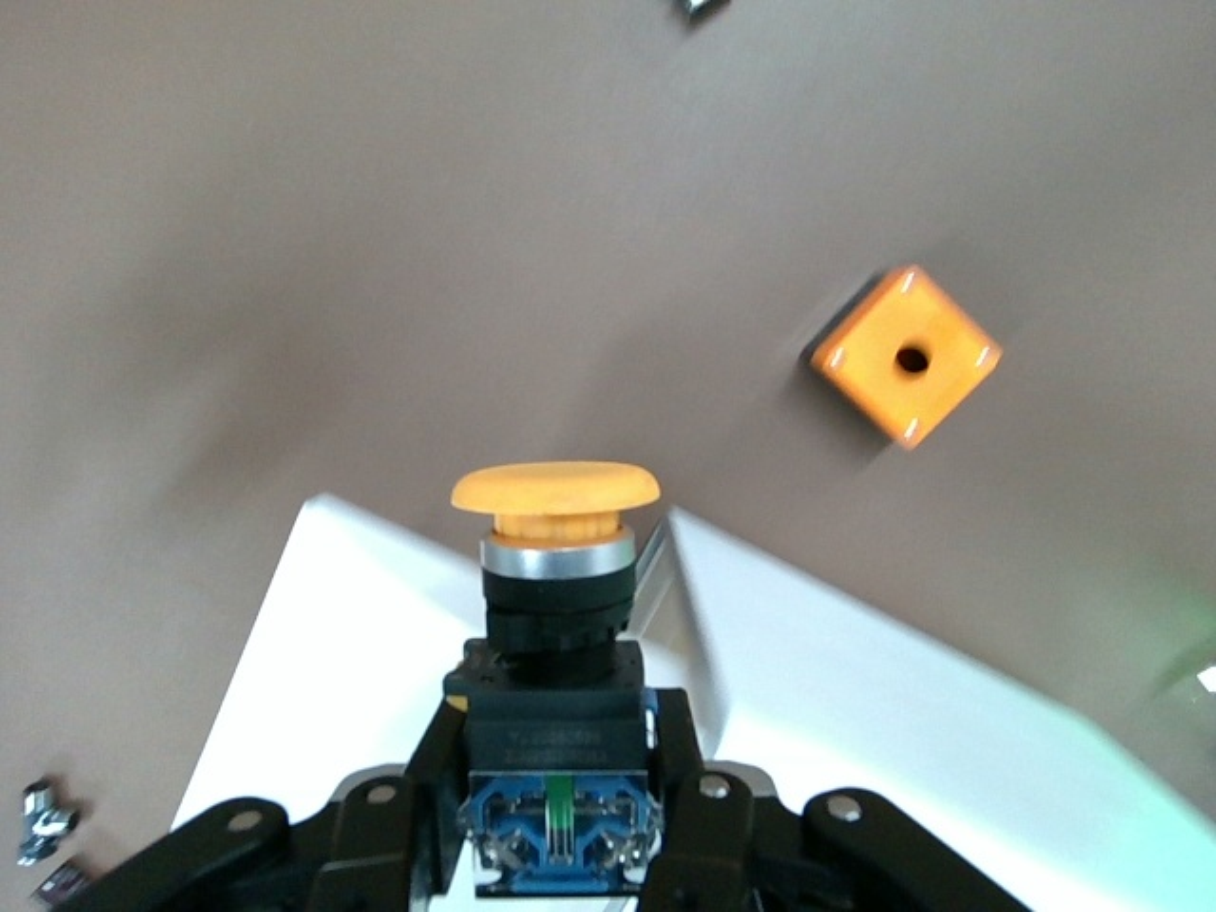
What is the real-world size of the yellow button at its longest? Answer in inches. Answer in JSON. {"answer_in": 1.4}
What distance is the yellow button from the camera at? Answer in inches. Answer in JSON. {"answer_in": 5.2}
